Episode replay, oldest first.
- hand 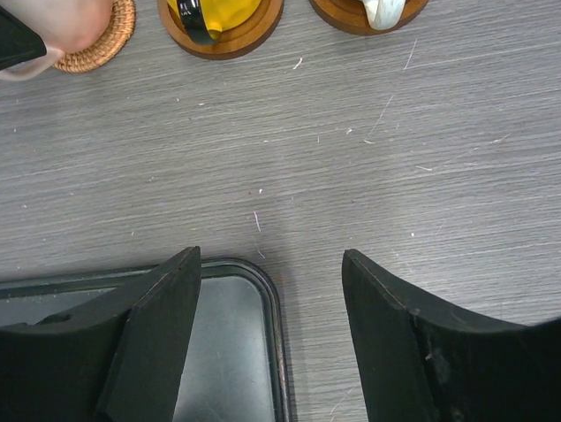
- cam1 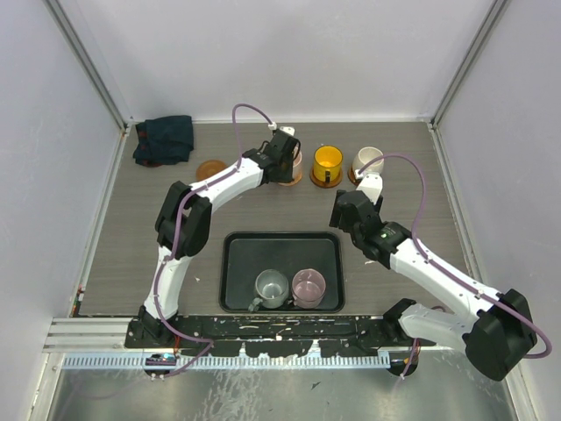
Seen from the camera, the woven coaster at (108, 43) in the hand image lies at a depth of 30.1 centimetres.
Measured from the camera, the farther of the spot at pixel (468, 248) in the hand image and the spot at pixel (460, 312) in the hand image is the spot at pixel (468, 248) in the hand image.
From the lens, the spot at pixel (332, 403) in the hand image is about 26.1 centimetres away.
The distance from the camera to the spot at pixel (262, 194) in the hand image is 28.2 centimetres.
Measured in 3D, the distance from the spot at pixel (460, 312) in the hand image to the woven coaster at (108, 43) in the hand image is 34.0 centimetres.
